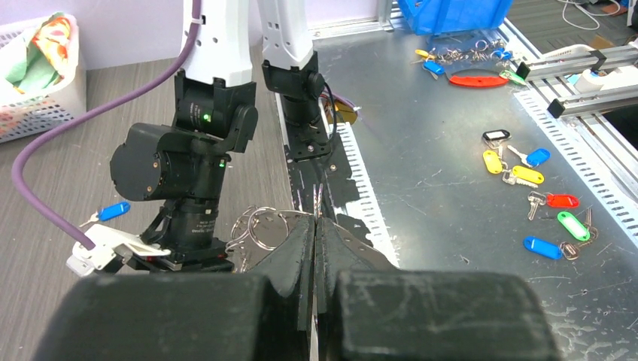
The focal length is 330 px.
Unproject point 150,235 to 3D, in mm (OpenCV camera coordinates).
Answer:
(-185, 58, 354)

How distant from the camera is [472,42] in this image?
73.5 centimetres

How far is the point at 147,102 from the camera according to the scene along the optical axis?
2.189ft

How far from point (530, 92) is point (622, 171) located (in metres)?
0.211

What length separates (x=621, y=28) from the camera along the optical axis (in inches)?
84.86

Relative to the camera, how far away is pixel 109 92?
0.694 m

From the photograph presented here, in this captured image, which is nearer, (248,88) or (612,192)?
(248,88)

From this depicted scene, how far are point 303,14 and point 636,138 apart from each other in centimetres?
62.4

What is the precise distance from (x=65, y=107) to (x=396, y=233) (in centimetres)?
62.4

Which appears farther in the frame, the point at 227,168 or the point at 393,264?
the point at 227,168

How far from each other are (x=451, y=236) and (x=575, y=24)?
2.622 meters

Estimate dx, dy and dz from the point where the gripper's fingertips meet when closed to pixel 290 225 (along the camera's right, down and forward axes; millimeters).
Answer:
(-40, 47, 344)

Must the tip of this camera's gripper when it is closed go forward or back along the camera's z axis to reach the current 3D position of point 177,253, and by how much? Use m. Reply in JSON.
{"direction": "forward", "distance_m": 0.186}

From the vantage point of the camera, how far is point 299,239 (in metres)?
0.110

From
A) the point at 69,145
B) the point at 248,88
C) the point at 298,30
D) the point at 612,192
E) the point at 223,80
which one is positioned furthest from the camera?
the point at 69,145

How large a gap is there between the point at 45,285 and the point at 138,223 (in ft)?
0.467

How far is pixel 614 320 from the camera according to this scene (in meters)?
0.403

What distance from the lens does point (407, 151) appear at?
0.568m

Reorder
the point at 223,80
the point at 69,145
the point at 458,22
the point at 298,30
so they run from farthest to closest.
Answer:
the point at 458,22 > the point at 69,145 > the point at 298,30 > the point at 223,80

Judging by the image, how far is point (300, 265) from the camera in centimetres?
8.7

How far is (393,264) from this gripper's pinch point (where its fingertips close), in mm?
335

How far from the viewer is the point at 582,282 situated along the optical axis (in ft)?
1.410

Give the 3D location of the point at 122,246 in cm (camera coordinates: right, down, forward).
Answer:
(-18.4, 6.0, 30.2)

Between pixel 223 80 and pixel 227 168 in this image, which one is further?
pixel 227 168

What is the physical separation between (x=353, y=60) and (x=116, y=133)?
0.509 meters

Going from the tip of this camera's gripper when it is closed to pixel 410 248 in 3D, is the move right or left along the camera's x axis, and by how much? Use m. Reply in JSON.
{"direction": "right", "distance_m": 0.134}

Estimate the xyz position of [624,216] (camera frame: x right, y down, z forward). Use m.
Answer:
(0.459, 0.051, 0.484)
